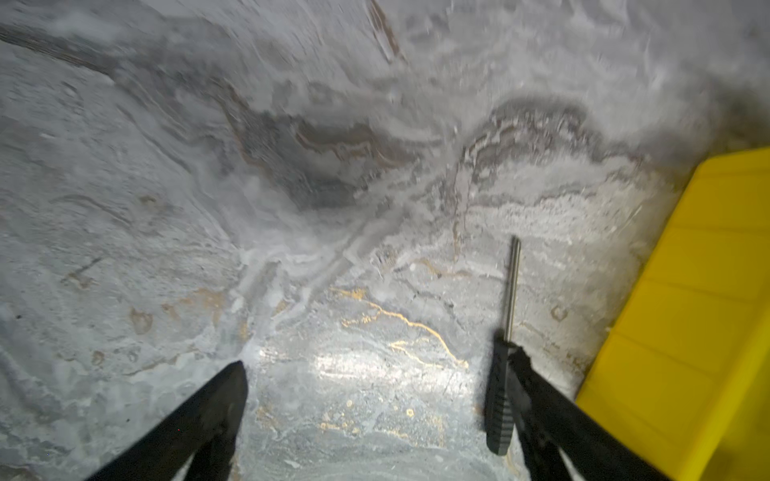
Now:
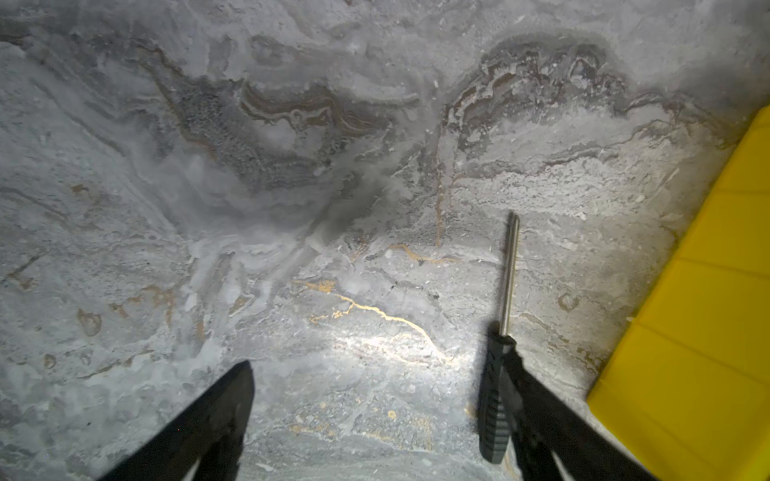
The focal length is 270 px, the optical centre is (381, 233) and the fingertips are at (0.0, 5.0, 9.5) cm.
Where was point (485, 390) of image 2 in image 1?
[492, 390]
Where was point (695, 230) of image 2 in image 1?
[656, 256]
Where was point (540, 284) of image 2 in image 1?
[537, 297]
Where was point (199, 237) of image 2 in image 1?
[250, 246]
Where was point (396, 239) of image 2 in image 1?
[419, 255]
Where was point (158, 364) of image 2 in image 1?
[201, 362]
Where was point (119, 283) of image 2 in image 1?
[173, 286]
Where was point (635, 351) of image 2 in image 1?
[614, 356]
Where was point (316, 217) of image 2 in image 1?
[353, 233]
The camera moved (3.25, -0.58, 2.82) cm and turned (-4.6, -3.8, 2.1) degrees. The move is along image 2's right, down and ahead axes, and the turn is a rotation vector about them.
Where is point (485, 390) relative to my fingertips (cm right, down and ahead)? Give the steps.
Match in image 1: (492, 390)
Lens distortion: small
With the camera's turn undone = (492, 390) rotated by (4.6, 3.8, -2.1) degrees = (514, 362)
Disparity in x = 514 - 485 = 29 px
Pixels from centre = 514 - 381 = 133 px
Depth = (focal length * move right - pixels from centre * move ahead) / disparity = (270 * 3.25 - 133 * 2.82) / 29 = (877.5 - 375.06) / 29 = 502.44 / 29 = 17.3 cm
Right of the camera ≈ 6.7 cm
Down from the camera ≈ 9.5 cm
Offset = (right, down, depth) - fingertips = (6.7, 9.5, 17.3) - (0.0, 5.0, 9.5) = (6.7, 4.5, 7.8) cm
Between the fingers? no
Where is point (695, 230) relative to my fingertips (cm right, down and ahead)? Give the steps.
Match in image 1: (656, 256)
Lens distortion: small
With the camera's turn undone = (656, 256) rotated by (4.6, 3.8, -2.1) degrees = (695, 224)
Disparity in y = 224 - 230 = -6 px, too small to triangulate
Depth ≈ 17.1 cm
Right of the camera = (x - centre x) * depth / focal length = (695 - 381) * 17.1 / 270 = 19.9 cm
Down from the camera = (y - centre y) * depth / focal length = (230 - 233) * 17.1 / 270 = -0.2 cm
Offset = (right, down, depth) - fingertips = (19.9, -0.2, 17.1) - (0.0, 5.0, 9.5) = (19.9, -5.2, 7.6) cm
Between the fingers? no
